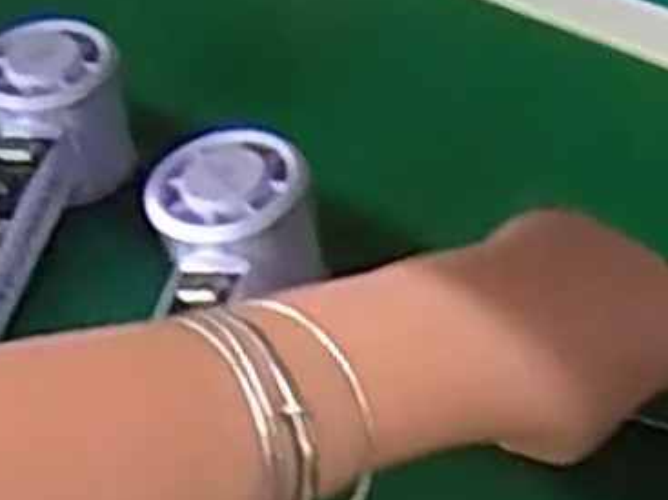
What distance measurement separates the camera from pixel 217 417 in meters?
0.344

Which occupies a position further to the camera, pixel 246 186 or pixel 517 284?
pixel 246 186

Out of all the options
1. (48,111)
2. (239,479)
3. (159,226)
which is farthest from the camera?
(48,111)

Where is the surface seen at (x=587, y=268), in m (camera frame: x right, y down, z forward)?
(0.077, 0.005, 0.442)

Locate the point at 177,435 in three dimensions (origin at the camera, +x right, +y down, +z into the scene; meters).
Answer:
(-0.036, 0.043, 0.334)

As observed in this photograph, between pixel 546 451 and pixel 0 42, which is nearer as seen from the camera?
pixel 546 451

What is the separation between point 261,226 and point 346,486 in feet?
0.529

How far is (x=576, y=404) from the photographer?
16.17 inches

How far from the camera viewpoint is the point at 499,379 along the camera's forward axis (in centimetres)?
38.9

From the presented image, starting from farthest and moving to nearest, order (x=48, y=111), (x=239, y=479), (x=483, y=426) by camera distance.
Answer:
(x=48, y=111)
(x=483, y=426)
(x=239, y=479)

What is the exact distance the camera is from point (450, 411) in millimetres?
388

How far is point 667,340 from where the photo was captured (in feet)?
1.442

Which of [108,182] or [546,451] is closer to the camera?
[546,451]

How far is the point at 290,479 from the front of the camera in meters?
0.363

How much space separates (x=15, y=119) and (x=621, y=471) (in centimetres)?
27.7

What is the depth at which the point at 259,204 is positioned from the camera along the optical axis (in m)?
0.515

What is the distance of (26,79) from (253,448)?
29.3cm

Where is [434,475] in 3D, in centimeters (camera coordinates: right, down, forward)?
(3.4, 7.8, 49.7)

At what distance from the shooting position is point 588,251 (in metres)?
0.443

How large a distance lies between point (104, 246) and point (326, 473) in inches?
10.61

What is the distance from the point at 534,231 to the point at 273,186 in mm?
114

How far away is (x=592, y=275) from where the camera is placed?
17.40 inches
